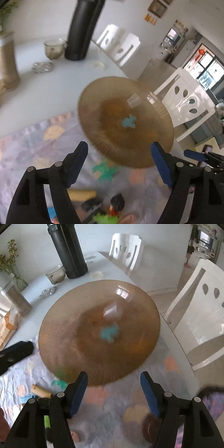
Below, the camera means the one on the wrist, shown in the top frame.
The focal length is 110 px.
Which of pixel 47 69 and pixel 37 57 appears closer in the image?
pixel 47 69

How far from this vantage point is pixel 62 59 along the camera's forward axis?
40.8 centimetres

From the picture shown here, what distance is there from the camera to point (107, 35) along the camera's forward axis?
0.66 meters

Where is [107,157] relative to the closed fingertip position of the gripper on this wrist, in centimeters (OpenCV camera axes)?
(-1.6, 4.4, 5.4)

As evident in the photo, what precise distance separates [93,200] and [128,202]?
90 mm

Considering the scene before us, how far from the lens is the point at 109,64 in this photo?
1.651ft

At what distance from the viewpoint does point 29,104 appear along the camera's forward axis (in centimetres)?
23.9

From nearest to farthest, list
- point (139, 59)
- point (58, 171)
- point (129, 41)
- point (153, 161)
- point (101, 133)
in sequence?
point (58, 171), point (153, 161), point (101, 133), point (129, 41), point (139, 59)

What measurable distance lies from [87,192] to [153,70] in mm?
3236

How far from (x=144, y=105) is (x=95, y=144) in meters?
0.22

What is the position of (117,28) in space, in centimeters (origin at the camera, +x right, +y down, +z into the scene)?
(2.9, -59.3, 57.4)

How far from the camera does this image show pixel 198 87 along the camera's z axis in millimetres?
466

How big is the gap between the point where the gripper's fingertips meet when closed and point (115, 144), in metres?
0.14

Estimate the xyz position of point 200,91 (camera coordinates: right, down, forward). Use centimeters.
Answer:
(52.0, -12.9, 46.2)

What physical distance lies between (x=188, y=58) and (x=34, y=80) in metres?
5.72

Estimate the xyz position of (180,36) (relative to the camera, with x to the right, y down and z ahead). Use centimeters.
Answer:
(278.0, -321.7, 289.9)

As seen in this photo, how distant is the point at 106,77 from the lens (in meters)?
0.29

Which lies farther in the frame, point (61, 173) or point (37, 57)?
point (37, 57)

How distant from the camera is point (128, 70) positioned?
148.0cm

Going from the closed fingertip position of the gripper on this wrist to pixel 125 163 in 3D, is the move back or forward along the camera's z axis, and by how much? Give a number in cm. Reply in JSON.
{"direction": "forward", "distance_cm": 6.0}

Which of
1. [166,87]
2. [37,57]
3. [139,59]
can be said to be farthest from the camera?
[139,59]

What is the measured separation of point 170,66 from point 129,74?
396.2cm

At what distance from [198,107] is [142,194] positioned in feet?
1.92

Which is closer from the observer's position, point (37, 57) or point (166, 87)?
point (37, 57)

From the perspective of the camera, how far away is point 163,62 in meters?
3.95

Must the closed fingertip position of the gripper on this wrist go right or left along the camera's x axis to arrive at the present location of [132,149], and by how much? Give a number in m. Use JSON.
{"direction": "right", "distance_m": 0.046}

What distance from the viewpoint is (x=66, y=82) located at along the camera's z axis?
13.13 inches
